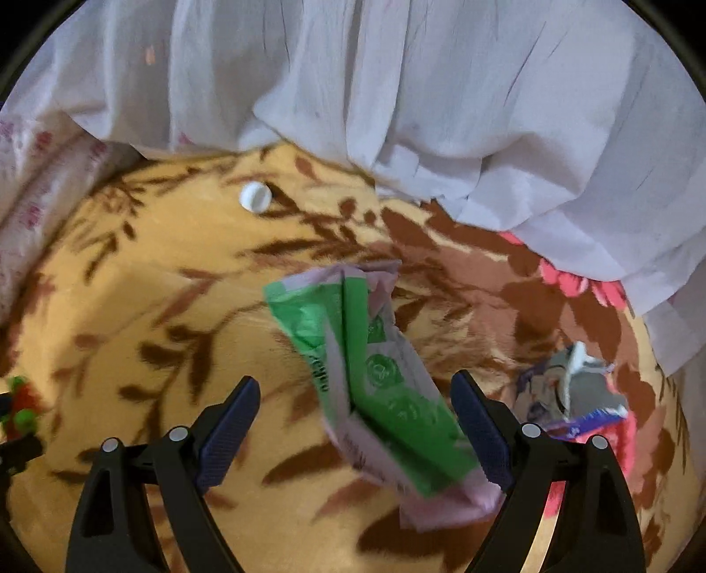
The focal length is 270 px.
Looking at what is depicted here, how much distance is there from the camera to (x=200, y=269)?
0.22m

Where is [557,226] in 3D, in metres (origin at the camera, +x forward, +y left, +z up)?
(0.268, -0.261, 0.103)

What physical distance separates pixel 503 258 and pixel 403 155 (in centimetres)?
16.8

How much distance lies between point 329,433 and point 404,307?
11.8cm

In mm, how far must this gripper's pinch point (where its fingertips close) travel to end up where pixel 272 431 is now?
76

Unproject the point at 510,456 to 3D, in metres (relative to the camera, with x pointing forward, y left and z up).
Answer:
(0.062, -0.046, -0.045)

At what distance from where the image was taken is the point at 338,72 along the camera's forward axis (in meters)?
0.19

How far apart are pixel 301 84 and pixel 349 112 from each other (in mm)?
81

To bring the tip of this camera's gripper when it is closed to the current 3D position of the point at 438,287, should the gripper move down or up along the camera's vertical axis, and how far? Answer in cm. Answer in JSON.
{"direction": "up", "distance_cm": 5.3}

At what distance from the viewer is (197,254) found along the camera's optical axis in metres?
0.23

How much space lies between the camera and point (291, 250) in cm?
24.9

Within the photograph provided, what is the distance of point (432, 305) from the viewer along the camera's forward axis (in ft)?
0.75

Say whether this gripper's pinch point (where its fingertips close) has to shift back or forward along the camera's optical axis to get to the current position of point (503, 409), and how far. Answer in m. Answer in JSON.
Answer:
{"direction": "back", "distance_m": 0.049}

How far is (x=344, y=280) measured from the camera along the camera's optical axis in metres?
0.14

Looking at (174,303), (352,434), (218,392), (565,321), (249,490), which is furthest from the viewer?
(565,321)

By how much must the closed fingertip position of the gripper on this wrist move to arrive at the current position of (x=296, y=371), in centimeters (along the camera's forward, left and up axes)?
(5.2, 4.2, -0.9)

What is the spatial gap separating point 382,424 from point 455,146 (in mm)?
287

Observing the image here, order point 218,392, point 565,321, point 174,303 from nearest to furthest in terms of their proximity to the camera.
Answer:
point 218,392 → point 174,303 → point 565,321

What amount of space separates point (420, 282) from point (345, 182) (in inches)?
6.83

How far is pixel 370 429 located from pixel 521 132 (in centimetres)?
27.6

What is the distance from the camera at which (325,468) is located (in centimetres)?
14.8

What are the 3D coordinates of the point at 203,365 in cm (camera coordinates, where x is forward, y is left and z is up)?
(17.2, 11.0, -4.3)

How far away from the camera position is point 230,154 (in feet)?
1.16

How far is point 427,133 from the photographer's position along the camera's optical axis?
251 mm

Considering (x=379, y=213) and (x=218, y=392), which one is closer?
(x=218, y=392)

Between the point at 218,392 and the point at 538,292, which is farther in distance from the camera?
the point at 538,292

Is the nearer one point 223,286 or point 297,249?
point 223,286
